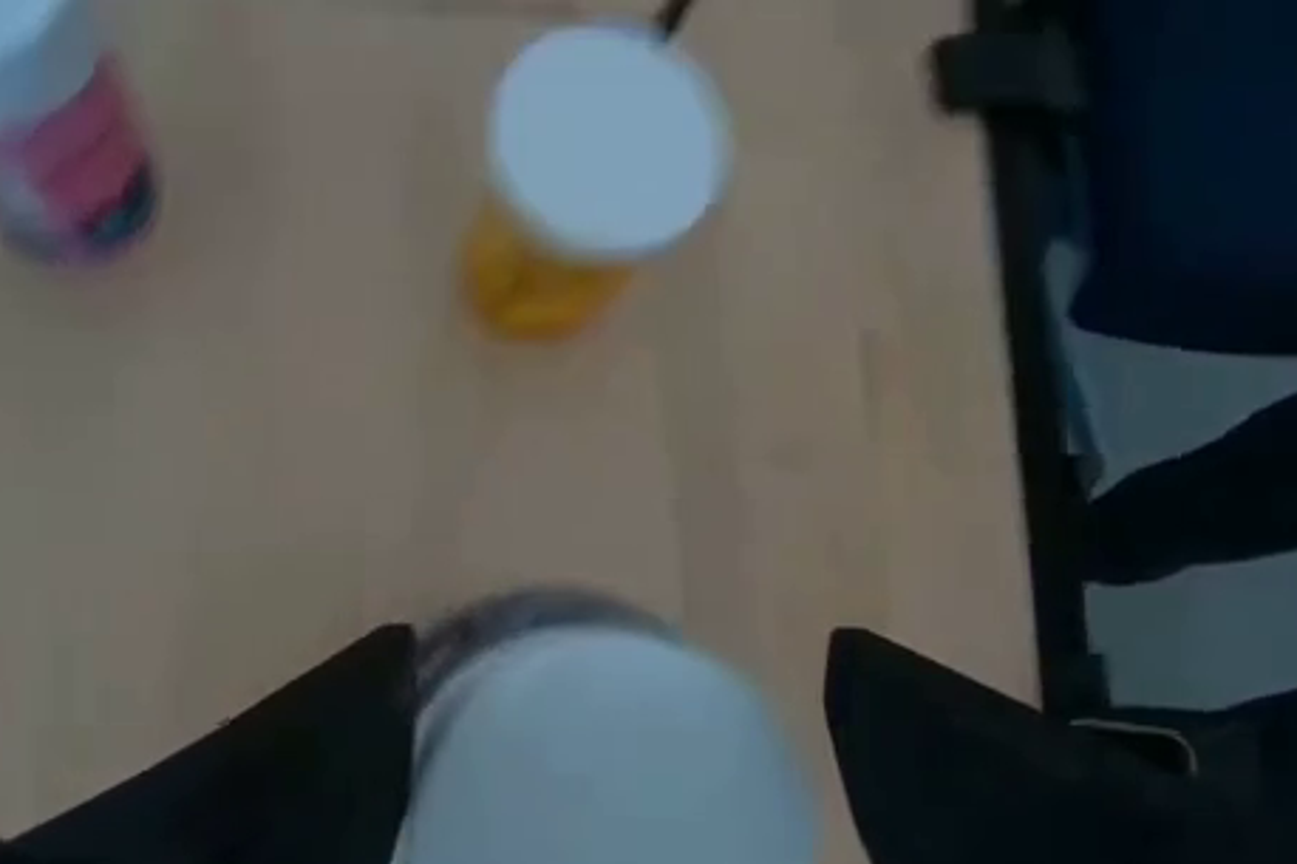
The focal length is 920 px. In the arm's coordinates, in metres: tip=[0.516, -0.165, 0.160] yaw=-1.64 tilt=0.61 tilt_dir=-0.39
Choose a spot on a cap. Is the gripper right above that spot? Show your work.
Cap: at (607, 109)
Going straight down, the gripper lands at: (637, 679)
Error right in the picture ~ 0.008 m (measured parallel to the ground, though from here the point appears left of the landing spot)
Error up in the picture ~ 0.106 m
Picture right, in the arm's axes = (cos(yaw), sin(yaw)) = (cos(-1.64), sin(-1.64)) = (-0.069, -0.998)
Picture up, in the arm's axes = (-sin(yaw), cos(yaw)) = (0.998, -0.069)
Move = error right * picture right + error up * picture up = 0.008 * (-0.069, -0.998) + 0.106 * (0.998, -0.069) = (0.105, -0.015) m
New position = tip + move = (0.516, -0.165) + (0.105, -0.015) = (0.621, -0.180) m
Distance to move = sqrt(0.105**2 + (-0.015)**2) = 0.106 m
Lined up (within 0.02 m)? 0.106 >= 0.02, so no
